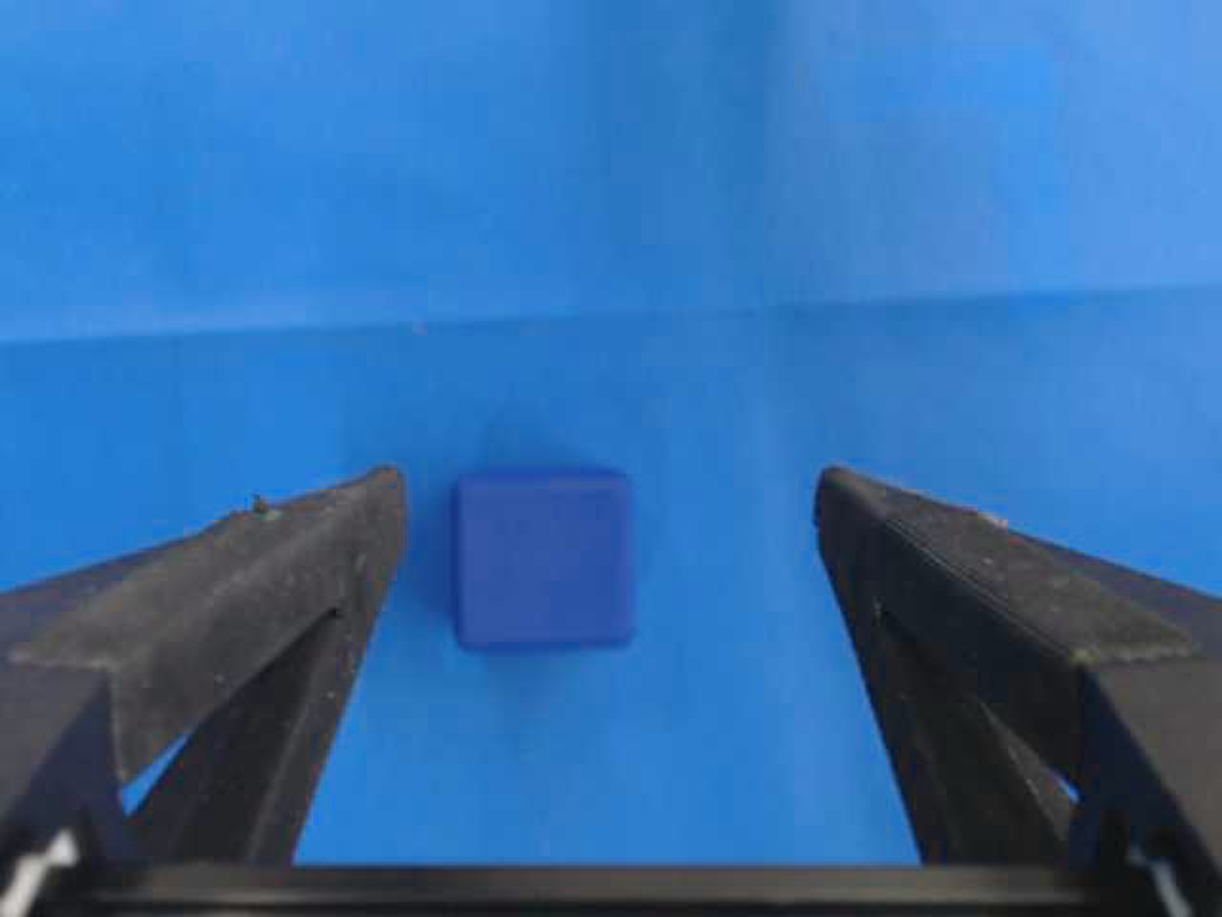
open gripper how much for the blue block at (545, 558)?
Close to 0.040 m.
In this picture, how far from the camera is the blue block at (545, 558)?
It's roughly 0.269 m from the lens.
